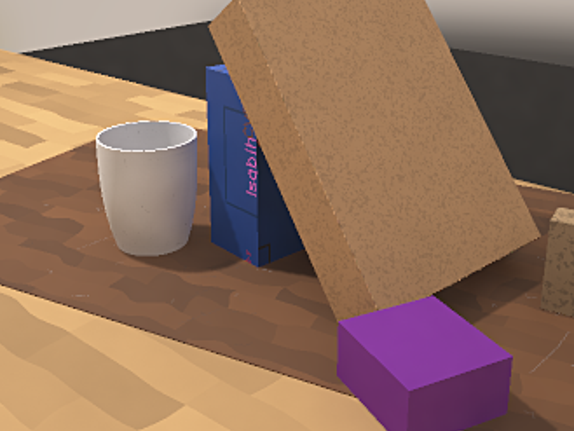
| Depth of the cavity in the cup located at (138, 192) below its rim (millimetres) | 78 mm |
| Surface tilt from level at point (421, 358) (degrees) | 0° |
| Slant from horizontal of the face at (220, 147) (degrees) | 90° |
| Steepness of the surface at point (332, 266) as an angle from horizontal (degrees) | 90° |
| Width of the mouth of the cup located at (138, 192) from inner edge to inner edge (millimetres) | 66 mm |
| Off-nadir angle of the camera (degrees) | 66° |
